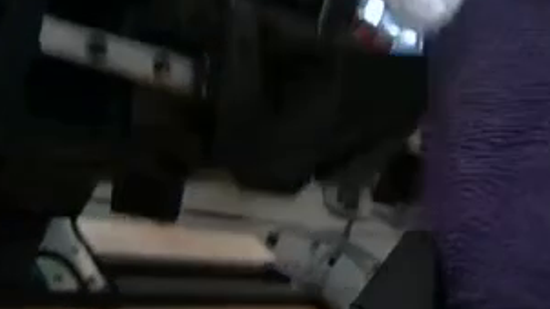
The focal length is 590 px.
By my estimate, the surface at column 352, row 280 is 3307 millimetres from the camera.
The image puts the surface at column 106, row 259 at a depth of 655 millimetres.
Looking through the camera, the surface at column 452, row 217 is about 96 millimetres away.
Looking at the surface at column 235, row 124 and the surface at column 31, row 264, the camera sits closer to the surface at column 235, row 124.
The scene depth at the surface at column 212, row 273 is 720 millimetres.
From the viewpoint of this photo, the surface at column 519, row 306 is 70 millimetres away.
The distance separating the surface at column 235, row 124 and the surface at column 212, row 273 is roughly 544 millimetres.
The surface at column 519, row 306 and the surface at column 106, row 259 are 626 millimetres apart.
